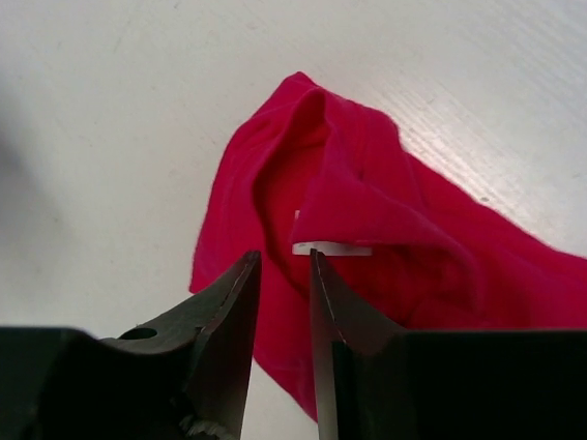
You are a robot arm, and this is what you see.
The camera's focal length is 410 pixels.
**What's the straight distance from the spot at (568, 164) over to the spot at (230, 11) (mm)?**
235 mm

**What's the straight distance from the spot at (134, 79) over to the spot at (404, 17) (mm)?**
203 mm

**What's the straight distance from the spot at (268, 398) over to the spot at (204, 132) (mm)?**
185 mm

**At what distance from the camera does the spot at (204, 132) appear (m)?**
0.287 m

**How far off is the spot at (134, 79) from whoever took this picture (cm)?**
31.2 cm

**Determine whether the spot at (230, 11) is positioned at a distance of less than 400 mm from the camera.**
yes

